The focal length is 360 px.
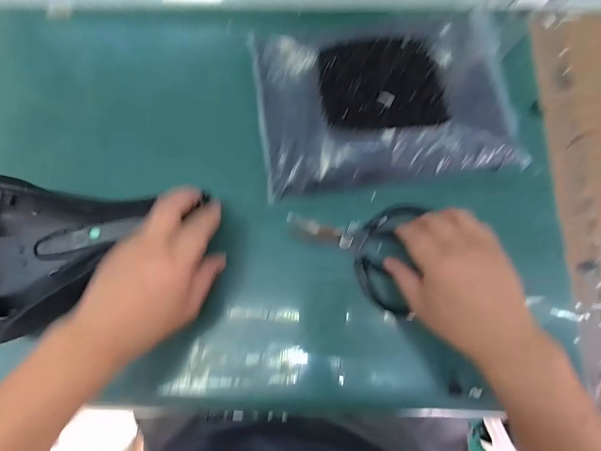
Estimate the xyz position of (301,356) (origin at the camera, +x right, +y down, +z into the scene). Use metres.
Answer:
(0.001, 0.137, 0.376)

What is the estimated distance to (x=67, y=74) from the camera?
0.467m

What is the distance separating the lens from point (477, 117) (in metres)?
0.421

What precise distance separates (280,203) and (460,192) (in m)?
0.207

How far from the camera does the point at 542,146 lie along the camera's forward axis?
1.413 feet

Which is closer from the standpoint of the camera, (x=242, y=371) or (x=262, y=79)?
(x=242, y=371)

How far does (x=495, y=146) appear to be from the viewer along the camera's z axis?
1.285 ft

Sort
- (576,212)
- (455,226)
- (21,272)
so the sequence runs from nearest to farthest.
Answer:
(455,226), (21,272), (576,212)

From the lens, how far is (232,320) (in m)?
0.390

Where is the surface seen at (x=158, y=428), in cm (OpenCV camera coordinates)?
(-17.3, 24.8, 44.0)

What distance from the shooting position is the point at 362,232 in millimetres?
397

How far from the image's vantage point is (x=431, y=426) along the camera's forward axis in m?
0.409

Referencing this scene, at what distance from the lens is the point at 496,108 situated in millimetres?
428

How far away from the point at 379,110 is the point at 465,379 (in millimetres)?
300

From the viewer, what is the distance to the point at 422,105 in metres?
0.398

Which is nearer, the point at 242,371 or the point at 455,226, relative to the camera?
the point at 455,226

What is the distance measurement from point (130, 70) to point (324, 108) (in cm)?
25.7

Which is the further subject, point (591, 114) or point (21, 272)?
point (591, 114)

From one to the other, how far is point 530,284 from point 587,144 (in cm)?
18.3

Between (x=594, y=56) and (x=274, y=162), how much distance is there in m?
0.413

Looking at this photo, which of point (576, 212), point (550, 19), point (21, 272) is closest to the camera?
point (21, 272)

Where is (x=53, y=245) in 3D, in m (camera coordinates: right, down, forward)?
(-0.252, 0.021, 0.370)

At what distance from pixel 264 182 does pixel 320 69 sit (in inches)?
5.63
